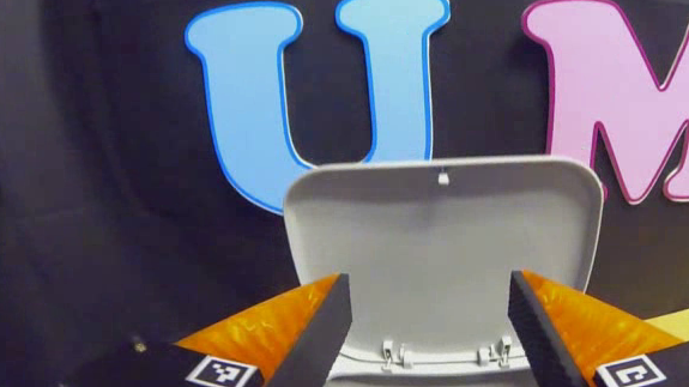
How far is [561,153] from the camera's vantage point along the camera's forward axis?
1.277ft

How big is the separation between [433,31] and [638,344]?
0.376 m

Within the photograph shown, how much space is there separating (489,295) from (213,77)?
397mm

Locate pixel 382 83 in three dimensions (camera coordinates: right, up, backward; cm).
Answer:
(4.0, 13.4, -39.6)

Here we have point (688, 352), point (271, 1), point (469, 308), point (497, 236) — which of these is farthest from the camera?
point (271, 1)

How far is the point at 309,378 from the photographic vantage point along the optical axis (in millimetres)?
109

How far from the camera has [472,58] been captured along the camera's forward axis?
36.7 centimetres

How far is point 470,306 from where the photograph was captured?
248mm

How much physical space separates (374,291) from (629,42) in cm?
40.4

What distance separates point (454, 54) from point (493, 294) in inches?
11.07

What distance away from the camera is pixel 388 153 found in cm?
43.2

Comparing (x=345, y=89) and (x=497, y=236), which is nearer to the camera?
(x=497, y=236)

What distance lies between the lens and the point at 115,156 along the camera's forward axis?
0.541 meters

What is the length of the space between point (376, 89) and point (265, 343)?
34.8 cm

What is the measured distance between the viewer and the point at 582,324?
98 mm

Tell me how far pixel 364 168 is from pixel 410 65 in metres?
0.233

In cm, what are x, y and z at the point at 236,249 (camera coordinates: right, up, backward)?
(-16.4, -10.1, -56.2)

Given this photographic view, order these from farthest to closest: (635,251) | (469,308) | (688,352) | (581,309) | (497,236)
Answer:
(635,251)
(469,308)
(497,236)
(581,309)
(688,352)

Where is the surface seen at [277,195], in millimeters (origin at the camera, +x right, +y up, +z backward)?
(-86, -6, -488)

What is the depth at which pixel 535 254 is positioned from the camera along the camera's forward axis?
21.6 centimetres

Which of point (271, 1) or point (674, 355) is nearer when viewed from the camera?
point (674, 355)

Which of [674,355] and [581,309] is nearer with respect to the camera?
[674,355]

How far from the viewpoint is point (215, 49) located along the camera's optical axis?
41.5 centimetres
